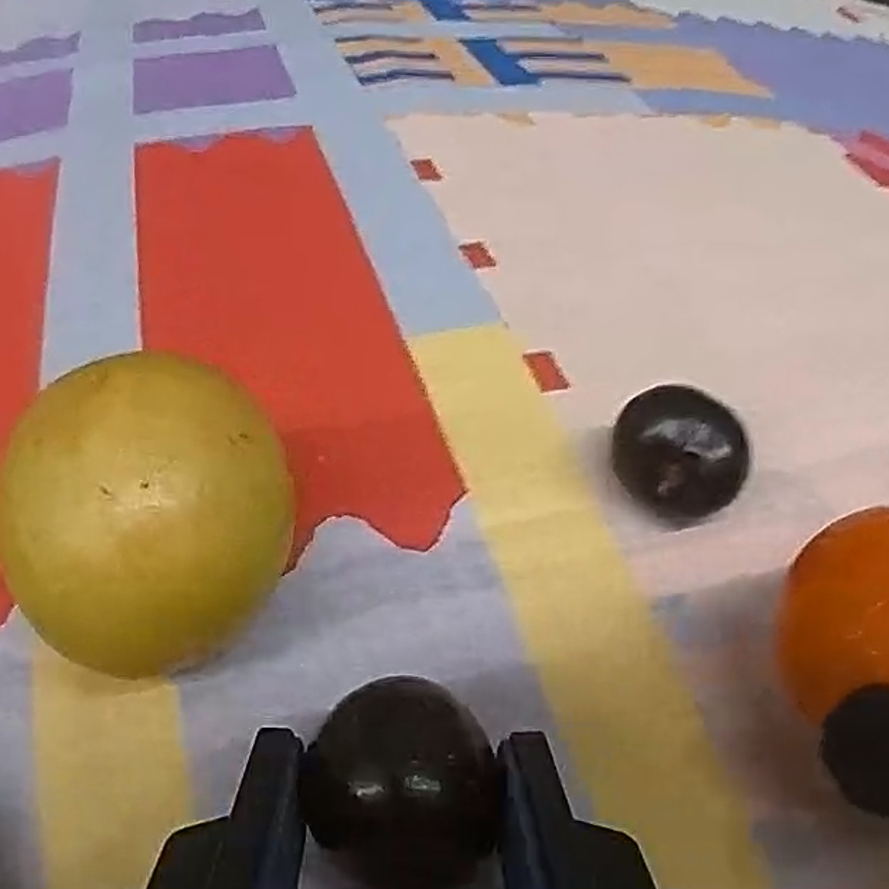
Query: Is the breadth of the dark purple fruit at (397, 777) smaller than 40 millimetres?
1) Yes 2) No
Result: 1
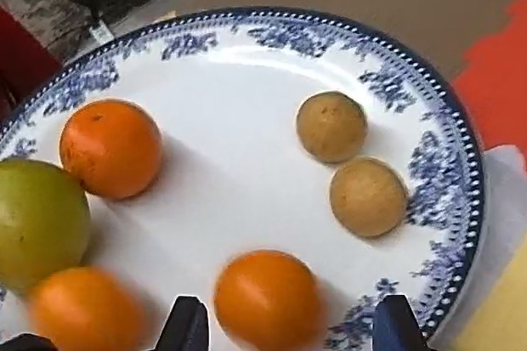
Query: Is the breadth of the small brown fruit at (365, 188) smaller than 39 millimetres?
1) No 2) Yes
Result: 2
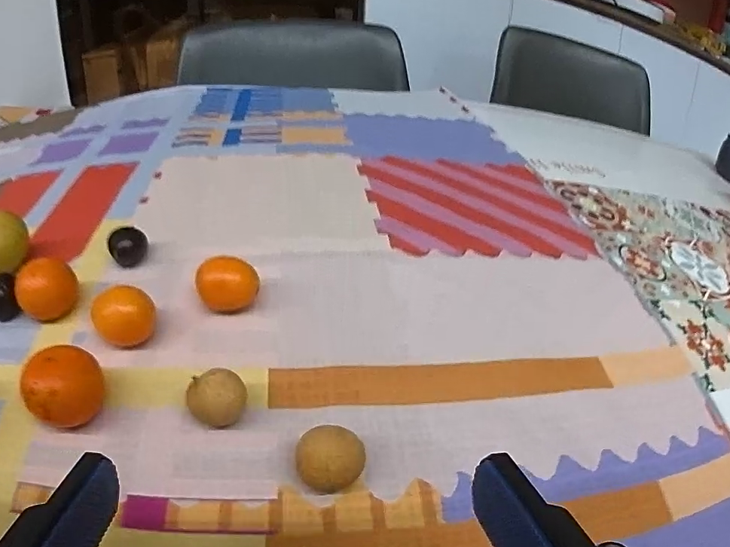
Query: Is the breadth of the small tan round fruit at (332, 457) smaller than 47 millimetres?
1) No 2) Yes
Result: 2
